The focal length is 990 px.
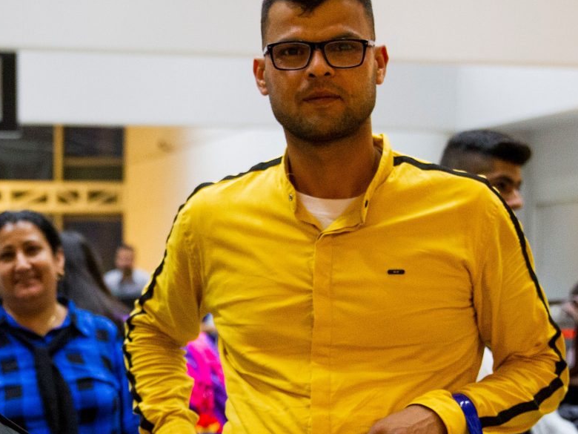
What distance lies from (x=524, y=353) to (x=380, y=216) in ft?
1.07

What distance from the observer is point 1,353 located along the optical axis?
272 cm

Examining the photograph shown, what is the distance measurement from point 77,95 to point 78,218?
28.0 feet

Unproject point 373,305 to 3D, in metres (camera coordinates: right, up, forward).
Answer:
(0.13, -0.14, 1.59)

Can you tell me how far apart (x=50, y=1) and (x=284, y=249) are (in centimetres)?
462

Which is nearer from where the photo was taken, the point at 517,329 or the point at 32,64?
the point at 517,329

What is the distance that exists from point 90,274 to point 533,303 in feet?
7.89

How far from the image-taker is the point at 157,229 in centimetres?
1474

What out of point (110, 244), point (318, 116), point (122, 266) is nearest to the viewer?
point (318, 116)

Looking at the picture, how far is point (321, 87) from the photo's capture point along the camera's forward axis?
153 centimetres

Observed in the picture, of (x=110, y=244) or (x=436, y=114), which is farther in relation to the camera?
(x=110, y=244)

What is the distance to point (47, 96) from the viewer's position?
29.1ft

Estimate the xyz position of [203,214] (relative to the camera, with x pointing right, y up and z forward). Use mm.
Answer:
(-153, 5, 1773)

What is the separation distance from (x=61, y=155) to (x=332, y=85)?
52.9 ft

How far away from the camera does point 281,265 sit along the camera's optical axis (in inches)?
65.0

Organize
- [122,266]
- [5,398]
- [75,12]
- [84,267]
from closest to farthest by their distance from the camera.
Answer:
[5,398], [84,267], [75,12], [122,266]

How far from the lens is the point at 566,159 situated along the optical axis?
30.8 ft

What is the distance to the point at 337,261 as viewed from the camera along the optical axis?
1.60 meters

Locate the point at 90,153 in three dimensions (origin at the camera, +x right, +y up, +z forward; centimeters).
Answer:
(-348, 112, 1738)

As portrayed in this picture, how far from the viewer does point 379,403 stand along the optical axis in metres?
1.57

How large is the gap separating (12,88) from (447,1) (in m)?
2.97

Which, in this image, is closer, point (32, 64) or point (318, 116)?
point (318, 116)

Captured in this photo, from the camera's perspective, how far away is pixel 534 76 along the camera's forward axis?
28.4 feet
